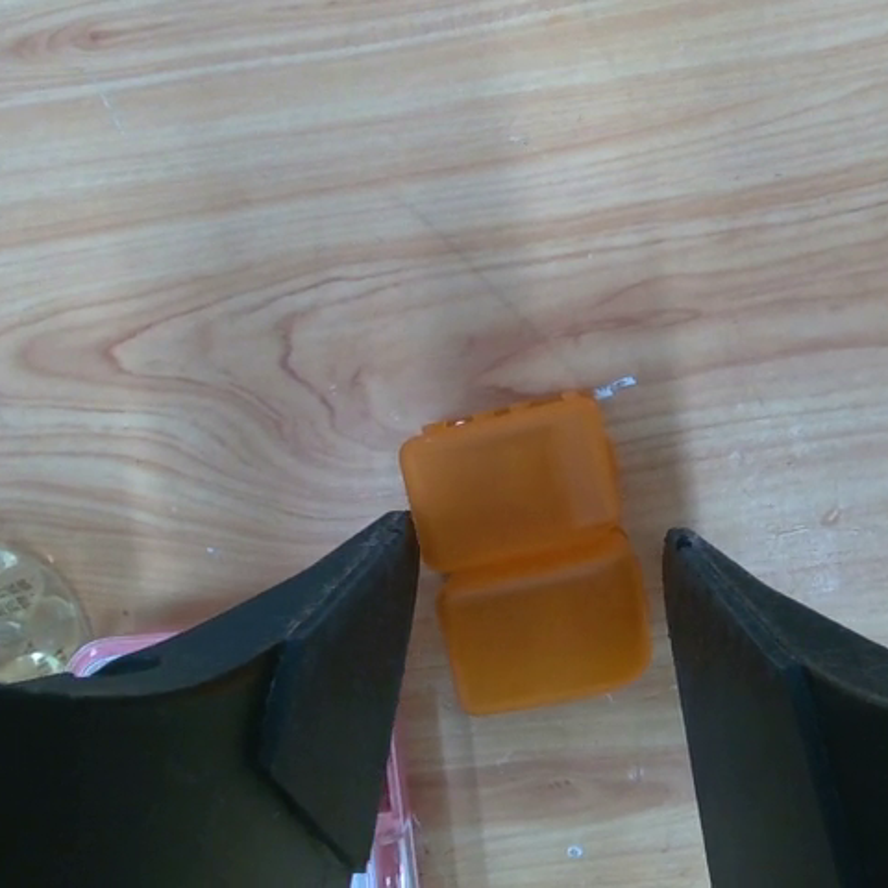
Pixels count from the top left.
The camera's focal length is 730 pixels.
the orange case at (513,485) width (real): 3.4 cm
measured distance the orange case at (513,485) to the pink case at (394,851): 8.3 cm
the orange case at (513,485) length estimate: 5.6 cm
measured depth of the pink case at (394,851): 15.0 cm
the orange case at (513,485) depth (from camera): 13.3 cm
